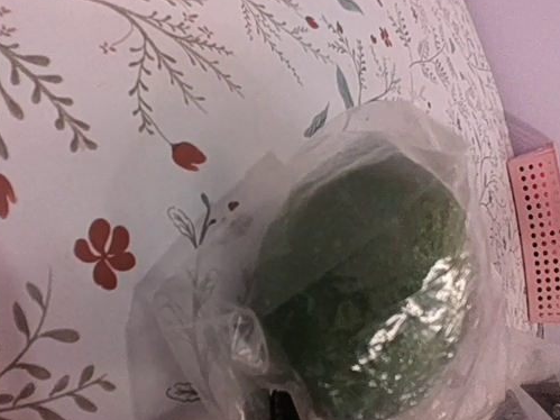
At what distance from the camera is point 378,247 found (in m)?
0.09

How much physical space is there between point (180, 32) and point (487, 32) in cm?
74.3

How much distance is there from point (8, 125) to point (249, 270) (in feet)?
0.26

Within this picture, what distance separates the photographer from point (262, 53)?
14.6cm

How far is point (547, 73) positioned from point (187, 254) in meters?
0.77

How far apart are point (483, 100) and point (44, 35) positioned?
0.53 m

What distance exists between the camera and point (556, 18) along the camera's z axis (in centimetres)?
53.3

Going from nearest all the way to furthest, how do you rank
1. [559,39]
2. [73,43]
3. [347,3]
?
1. [73,43]
2. [347,3]
3. [559,39]

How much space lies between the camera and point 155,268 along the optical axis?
100mm

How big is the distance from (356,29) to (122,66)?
0.16 m

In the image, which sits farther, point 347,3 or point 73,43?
point 347,3

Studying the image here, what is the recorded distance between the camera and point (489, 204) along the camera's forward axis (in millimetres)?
382

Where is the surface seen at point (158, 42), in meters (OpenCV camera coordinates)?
(-0.039, -0.054, 0.111)

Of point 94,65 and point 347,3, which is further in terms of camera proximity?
point 347,3

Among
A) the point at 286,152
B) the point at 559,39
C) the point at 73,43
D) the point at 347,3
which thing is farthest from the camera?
the point at 559,39

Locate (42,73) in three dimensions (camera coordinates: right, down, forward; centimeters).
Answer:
(-6.2, -3.6, 8.3)

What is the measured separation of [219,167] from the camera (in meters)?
0.12

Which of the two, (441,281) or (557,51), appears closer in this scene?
(441,281)

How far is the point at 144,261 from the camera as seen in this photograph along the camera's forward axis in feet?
0.32

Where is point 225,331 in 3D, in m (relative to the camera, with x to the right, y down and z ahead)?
(-0.015, 0.034, 0.101)

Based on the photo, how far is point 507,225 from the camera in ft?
1.47

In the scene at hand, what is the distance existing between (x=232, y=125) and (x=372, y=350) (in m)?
0.09

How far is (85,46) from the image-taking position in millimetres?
92
